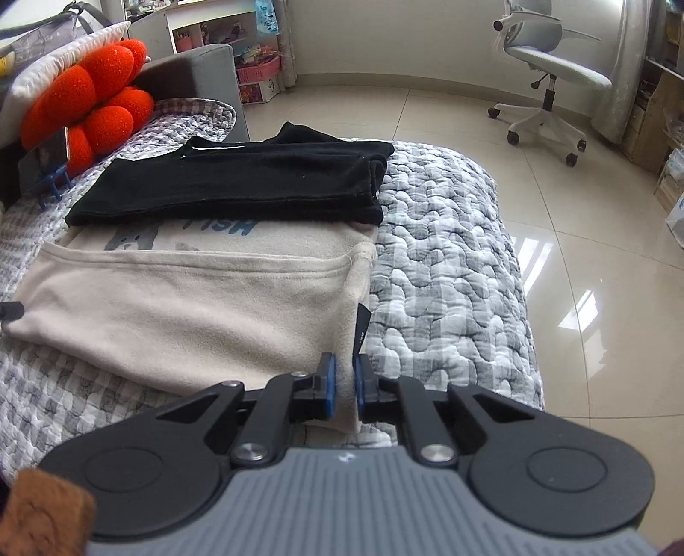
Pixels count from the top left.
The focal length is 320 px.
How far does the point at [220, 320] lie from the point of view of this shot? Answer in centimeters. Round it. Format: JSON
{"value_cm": 19}
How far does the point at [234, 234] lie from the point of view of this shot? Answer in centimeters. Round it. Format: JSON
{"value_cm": 26}
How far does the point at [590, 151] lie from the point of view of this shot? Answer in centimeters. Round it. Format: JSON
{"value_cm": 125}
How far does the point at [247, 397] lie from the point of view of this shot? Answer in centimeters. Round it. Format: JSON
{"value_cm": 9}
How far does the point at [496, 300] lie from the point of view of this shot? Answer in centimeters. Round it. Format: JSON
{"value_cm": 21}
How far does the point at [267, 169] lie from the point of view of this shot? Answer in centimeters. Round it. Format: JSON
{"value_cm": 31}
